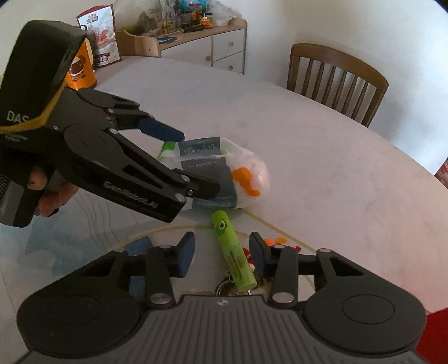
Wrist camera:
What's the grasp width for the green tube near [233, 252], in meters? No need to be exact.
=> 0.02 m.
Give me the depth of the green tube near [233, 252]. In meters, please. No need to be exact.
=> 0.17 m.
